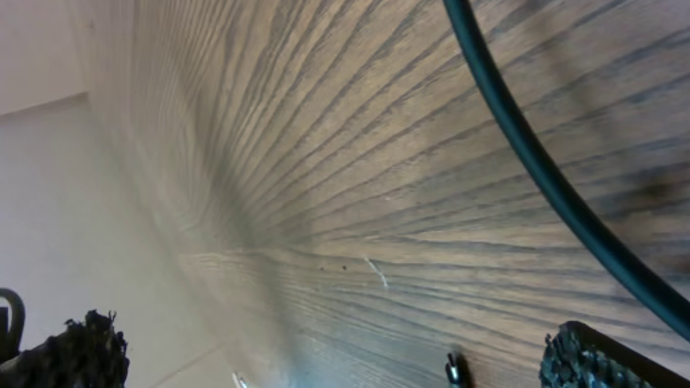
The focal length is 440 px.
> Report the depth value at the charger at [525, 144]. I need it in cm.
8.0 cm.
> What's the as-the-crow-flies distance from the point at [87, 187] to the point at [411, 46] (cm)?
93.6 cm.
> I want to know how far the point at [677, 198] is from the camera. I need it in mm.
86 mm.
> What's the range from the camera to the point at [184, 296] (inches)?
36.6 in.
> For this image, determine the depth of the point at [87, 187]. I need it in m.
0.884 m.
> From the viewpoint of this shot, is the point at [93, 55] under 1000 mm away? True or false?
True.
